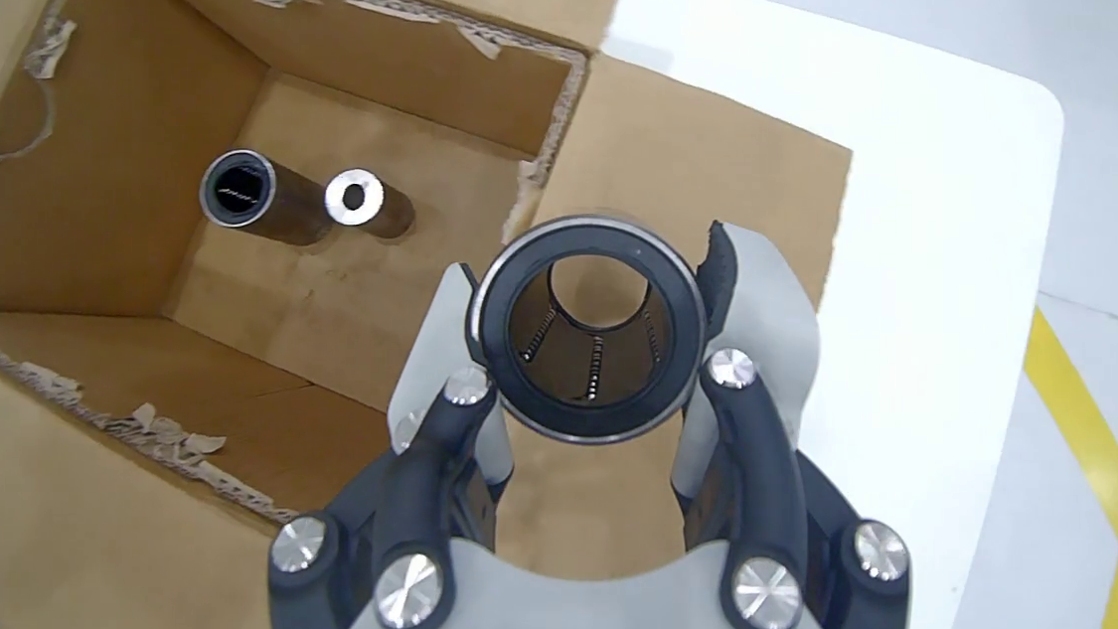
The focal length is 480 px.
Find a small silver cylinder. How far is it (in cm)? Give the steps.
Position in the image: (358, 199)
Endpoints: (361, 228), (379, 178)
Size in pixels = √((379 - 361)² + (228 - 178)²) = 53 px
Real size ≈ 3.4 cm
Depth = focal length × real size / size in pixels = 480 × 3.4 / 53 = 30.8 cm
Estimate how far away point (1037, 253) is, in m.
0.340
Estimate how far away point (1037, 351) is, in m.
0.884
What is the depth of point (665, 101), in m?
0.198
